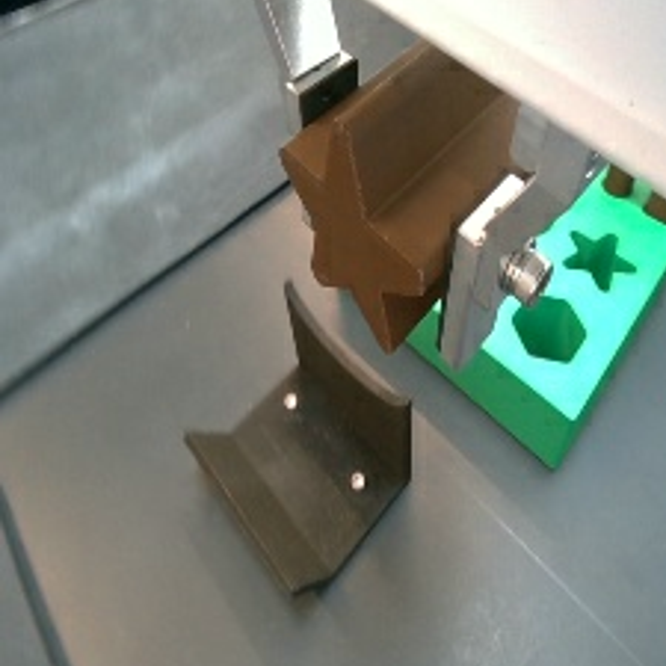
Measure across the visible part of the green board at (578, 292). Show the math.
True size ≈ 19.0 cm
Opposite edges: (479, 405), (645, 216)
Size in the image = √((645 - 479)² + (405 - 216)²) = 252 px
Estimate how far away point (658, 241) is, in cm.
37.1
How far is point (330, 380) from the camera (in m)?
0.347
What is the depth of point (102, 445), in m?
0.362
